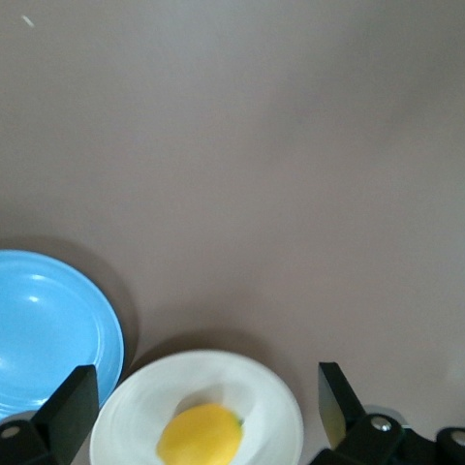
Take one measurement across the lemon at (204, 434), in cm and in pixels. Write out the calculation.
Real size ≈ 8.1 cm
Endpoints: (162, 434), (242, 434)
Apparent size = 242 - 162 = 80 px
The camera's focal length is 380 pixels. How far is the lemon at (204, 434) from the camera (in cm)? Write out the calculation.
Distance = focal length * real size / apparent size = 380 * 8.1 / 80 = 38.5 cm
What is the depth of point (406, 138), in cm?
37.8
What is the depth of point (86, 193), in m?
0.354
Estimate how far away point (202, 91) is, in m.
0.346
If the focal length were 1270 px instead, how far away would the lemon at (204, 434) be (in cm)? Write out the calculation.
Distance = focal length * real size / apparent size = 1270 * 8.1 / 80 = 128.6 cm
